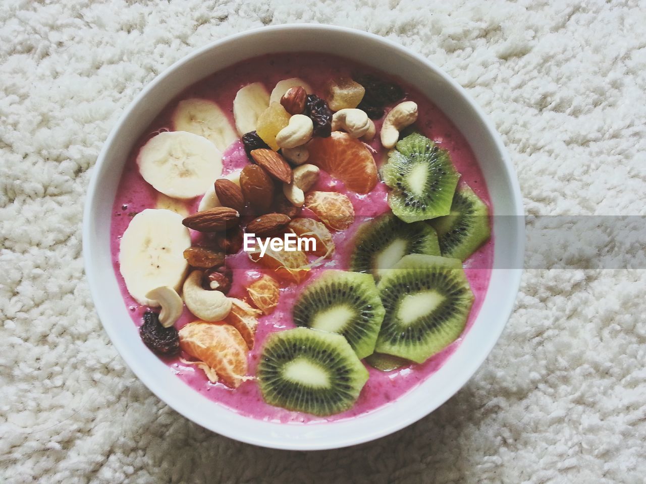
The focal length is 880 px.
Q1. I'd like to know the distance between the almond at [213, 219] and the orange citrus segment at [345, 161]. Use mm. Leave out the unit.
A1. 57

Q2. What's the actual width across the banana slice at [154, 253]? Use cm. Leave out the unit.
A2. 2.7

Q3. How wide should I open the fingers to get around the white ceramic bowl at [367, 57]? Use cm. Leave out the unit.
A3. 16.2

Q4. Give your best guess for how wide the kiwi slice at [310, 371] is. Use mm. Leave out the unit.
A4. 41

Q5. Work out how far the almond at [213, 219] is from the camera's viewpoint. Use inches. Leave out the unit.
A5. 13.2

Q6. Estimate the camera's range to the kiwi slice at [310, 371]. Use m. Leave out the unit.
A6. 0.338

